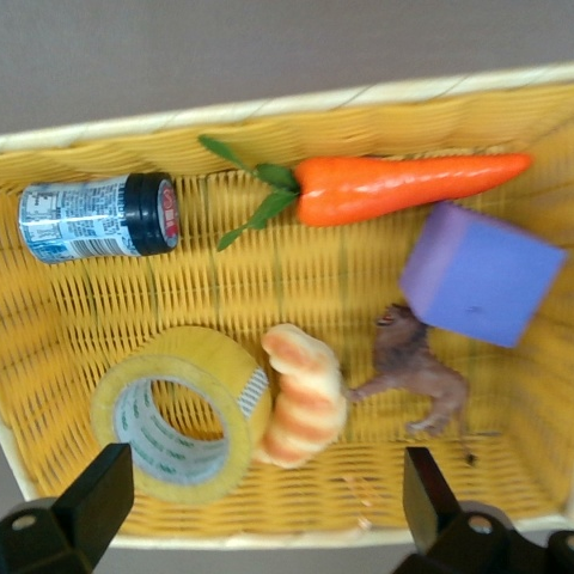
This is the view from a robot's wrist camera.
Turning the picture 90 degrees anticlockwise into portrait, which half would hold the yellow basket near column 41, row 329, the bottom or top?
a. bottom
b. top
a
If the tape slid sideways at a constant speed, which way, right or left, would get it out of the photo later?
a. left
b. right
b
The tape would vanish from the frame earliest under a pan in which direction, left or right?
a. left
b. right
b
